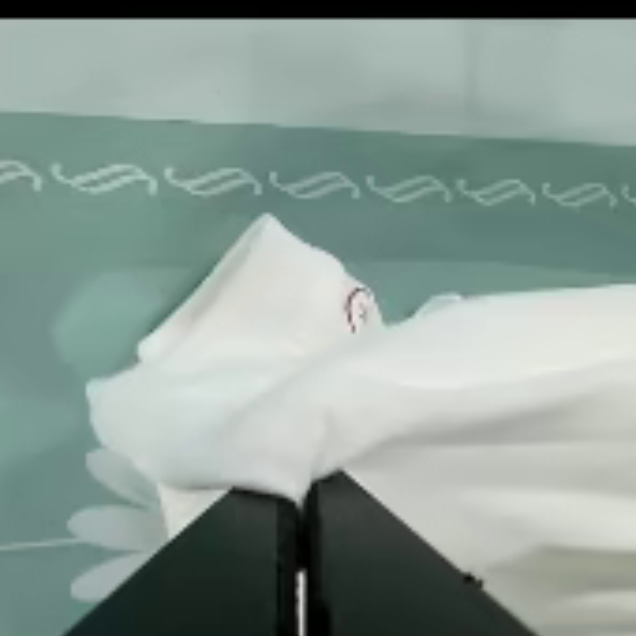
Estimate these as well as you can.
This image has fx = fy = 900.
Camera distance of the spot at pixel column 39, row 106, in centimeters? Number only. 27.1
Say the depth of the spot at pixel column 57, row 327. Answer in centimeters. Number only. 27.4
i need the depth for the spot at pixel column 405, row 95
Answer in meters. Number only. 0.311
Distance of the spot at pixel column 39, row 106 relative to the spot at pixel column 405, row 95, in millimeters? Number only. 121
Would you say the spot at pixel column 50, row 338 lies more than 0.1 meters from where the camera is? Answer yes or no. yes
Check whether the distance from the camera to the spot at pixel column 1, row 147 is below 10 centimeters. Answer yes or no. no
